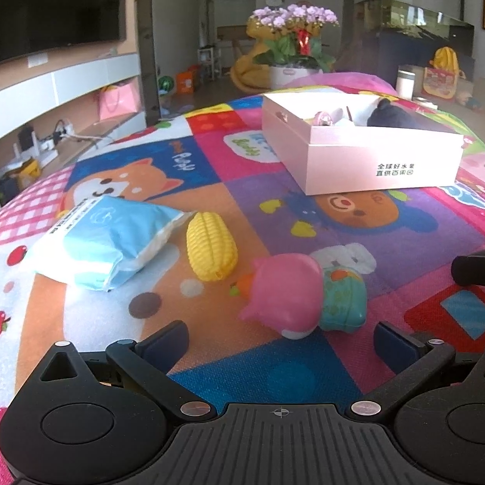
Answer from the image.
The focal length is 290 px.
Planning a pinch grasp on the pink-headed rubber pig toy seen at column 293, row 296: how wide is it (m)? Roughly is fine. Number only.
0.06

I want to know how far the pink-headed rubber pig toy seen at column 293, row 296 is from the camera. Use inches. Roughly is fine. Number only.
5

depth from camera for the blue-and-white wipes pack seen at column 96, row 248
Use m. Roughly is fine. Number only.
0.15

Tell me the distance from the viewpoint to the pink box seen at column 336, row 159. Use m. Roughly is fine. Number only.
0.25

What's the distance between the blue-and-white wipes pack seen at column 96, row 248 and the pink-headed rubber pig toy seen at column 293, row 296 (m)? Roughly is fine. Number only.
0.12

